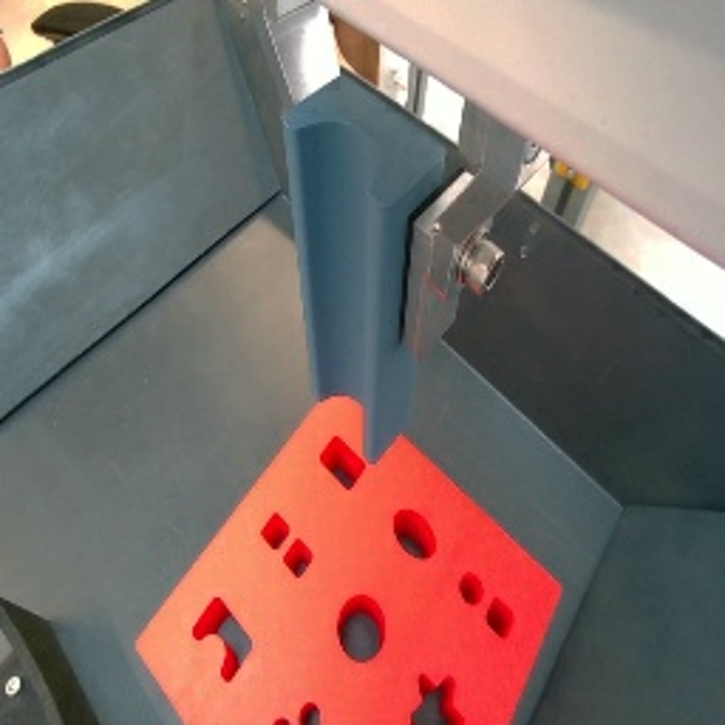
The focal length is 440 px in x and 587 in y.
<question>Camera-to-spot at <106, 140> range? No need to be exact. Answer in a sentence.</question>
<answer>The spot at <106, 140> has a depth from the camera of 49 cm.</answer>
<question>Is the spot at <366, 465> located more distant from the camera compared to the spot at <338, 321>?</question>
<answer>Yes.</answer>
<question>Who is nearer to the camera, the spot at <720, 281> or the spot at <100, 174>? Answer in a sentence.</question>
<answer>In the depth comparison of the spot at <720, 281> and the spot at <100, 174>, the closer one is the spot at <100, 174>.</answer>
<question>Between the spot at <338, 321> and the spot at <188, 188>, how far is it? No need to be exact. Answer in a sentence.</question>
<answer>From the spot at <188, 188> to the spot at <338, 321> it is 44 cm.</answer>
